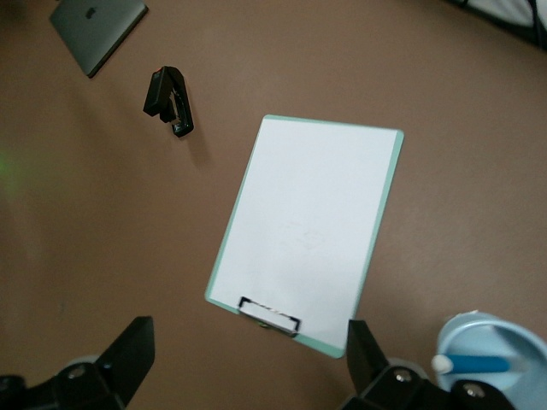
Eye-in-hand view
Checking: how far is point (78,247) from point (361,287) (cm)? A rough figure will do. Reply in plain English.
55 cm or so.
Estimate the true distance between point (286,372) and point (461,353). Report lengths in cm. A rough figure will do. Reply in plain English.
It comes to 21 cm.
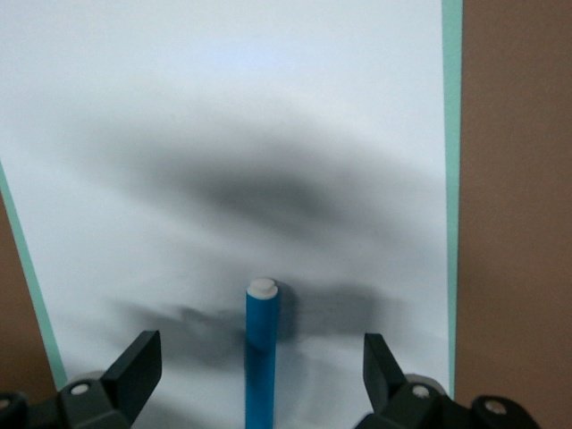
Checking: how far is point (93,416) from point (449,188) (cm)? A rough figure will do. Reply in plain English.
16 cm or so.
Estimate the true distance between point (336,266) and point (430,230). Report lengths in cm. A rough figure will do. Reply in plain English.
It comes to 5 cm.
